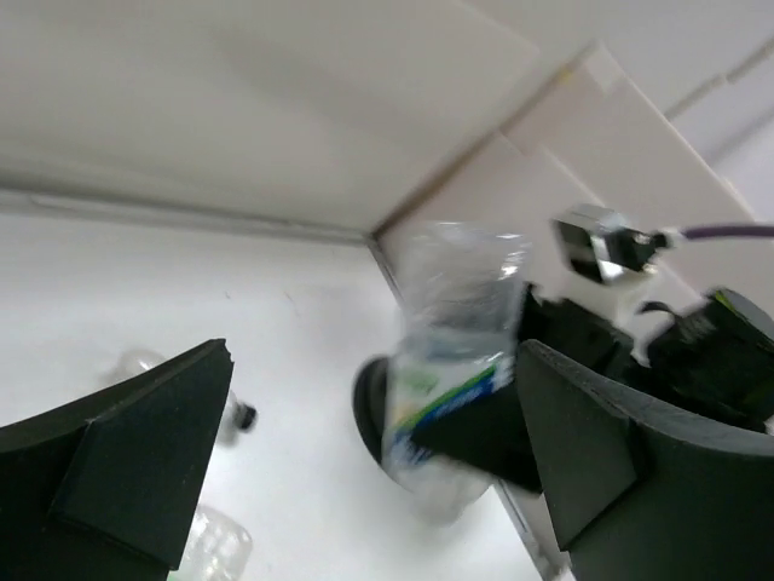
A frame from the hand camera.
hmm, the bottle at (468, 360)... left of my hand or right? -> right
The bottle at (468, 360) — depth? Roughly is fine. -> roughly 24 cm
